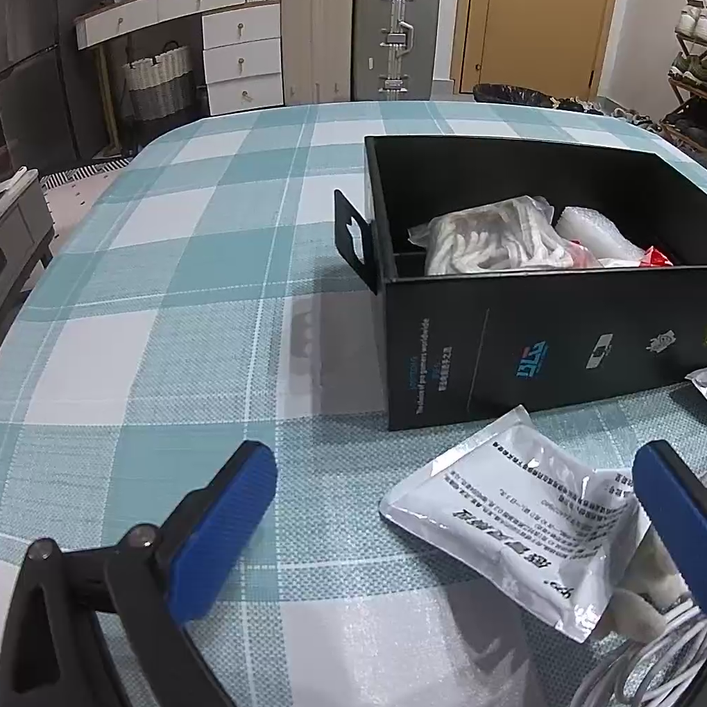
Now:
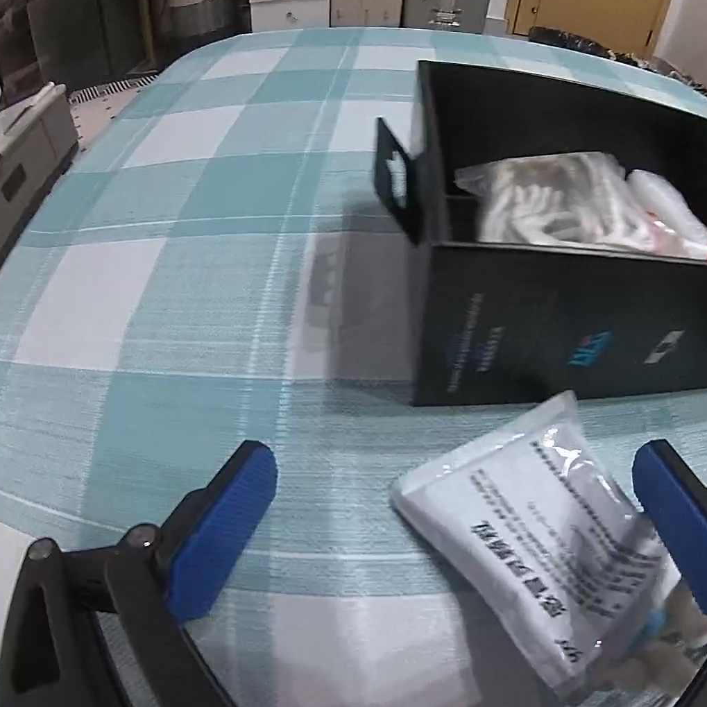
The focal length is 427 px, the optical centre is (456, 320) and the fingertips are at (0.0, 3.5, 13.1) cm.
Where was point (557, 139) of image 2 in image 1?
[495, 190]
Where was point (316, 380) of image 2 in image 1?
[304, 418]
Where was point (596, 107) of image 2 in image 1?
[530, 157]
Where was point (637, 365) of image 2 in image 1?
[580, 372]
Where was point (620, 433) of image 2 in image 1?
[579, 435]
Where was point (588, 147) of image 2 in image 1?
[520, 193]
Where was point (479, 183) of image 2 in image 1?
[428, 238]
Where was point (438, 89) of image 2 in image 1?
[382, 160]
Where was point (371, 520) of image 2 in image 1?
[363, 529]
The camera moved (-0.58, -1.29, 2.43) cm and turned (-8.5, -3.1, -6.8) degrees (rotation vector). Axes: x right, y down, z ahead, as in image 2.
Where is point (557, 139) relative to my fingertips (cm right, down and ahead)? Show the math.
Same point in image 1: (495, 190)
Lens distortion: too large to triangulate
Depth ≈ 18.8 cm
Right of the camera ≈ 4.9 cm
Down from the camera ≈ -8.7 cm
Offset = (right, down, depth) - fingertips = (4.9, -8.7, 18.8) - (0.0, 3.5, 13.1) = (4.9, -12.2, 5.7) cm
Between the fingers? no
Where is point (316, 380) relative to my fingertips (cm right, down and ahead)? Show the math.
Same point in image 1: (304, 418)
Lens distortion: small
Without the rotation = (304, 418) rotated by (8.5, 3.1, 6.8) degrees = (326, 336)
Disparity in y = 336 - 380 = -44 px
Pixels from centre = 336 - 320 = 16 px
Depth = (focal length · move down - pixels from centre · move ahead) / disparity = (427 · (-1.29) - 16 · 2.43) / (-44) = (-550.83 - 38.88) / (-44) = -589.71 / (-44) = 13.4 cm
Right of the camera ≈ -4.6 cm
Down from the camera ≈ 2.0 cm
Offset = (right, down, depth) - fingertips = (-4.6, 2.0, 13.4) - (0.0, 3.5, 13.1) = (-4.6, -1.5, 0.3) cm
Between the fingers? maybe
